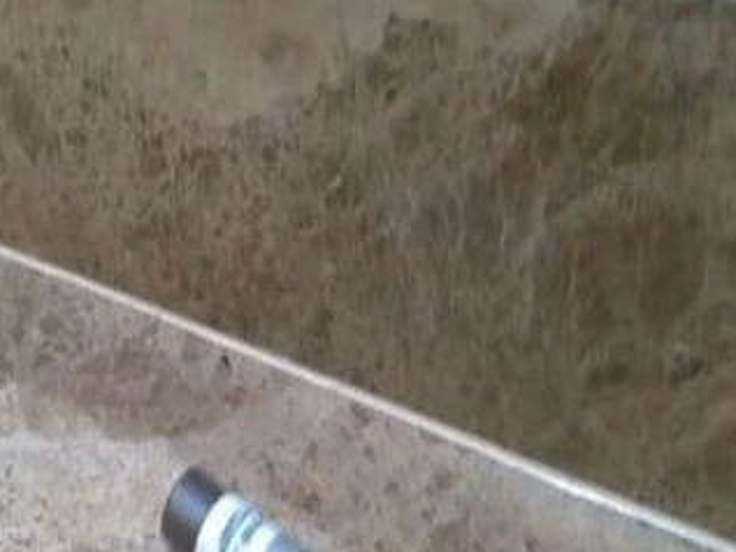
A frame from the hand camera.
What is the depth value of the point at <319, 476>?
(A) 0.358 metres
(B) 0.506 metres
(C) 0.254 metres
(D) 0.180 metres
(C)
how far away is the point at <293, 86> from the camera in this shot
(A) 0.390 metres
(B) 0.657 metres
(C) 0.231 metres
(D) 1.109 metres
(C)
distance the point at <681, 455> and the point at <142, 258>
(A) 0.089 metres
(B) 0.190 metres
(B)
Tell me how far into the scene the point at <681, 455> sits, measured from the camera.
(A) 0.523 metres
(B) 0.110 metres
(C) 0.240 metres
(C)
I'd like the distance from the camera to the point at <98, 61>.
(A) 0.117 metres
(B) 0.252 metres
(B)
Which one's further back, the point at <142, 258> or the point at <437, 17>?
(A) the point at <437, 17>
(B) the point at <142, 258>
(B)
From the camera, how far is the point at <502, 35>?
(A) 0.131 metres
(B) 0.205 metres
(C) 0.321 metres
(B)
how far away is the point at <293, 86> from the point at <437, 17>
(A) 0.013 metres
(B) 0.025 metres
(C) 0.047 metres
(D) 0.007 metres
(C)
